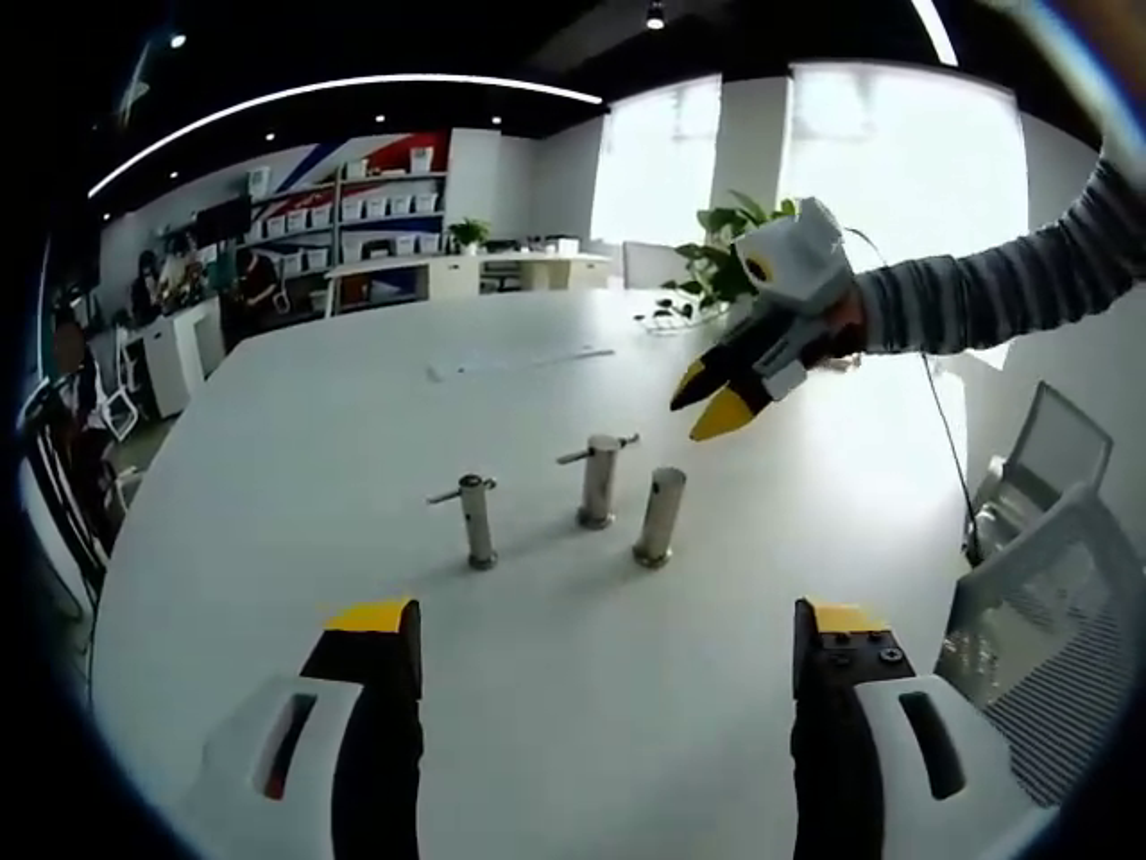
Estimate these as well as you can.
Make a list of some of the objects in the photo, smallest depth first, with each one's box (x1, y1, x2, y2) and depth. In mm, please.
1. metal cylinder: [458, 475, 498, 570], 186 mm
2. metal cylinder: [632, 468, 686, 568], 229 mm
3. metal cylinder: [577, 435, 623, 530], 255 mm
4. green potted plant: [654, 192, 797, 319], 769 mm
5. green potted plant: [448, 219, 491, 256], 2833 mm
6. white storage bin: [342, 197, 363, 222], 3355 mm
7. white storage bin: [306, 247, 329, 271], 3356 mm
8. white storage bin: [365, 197, 387, 219], 3524 mm
9. white storage bin: [410, 147, 435, 174], 3621 mm
10. white storage bin: [389, 195, 414, 215], 3720 mm
11. white storage bin: [414, 194, 439, 215], 3947 mm
12. white storage bin: [394, 235, 417, 256], 4059 mm
13. white storage bin: [417, 235, 440, 254], 4212 mm

